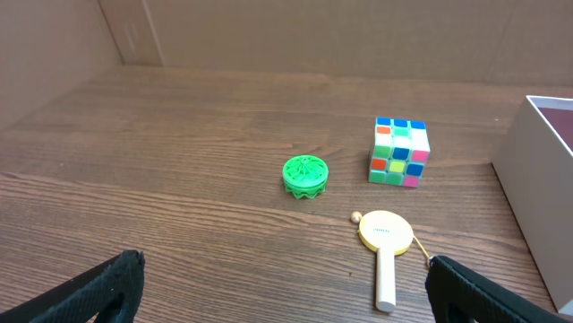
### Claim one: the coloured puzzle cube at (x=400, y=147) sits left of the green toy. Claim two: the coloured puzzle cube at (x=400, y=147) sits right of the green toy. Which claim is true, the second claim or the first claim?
the second claim

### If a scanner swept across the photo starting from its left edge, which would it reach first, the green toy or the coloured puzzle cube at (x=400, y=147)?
the green toy

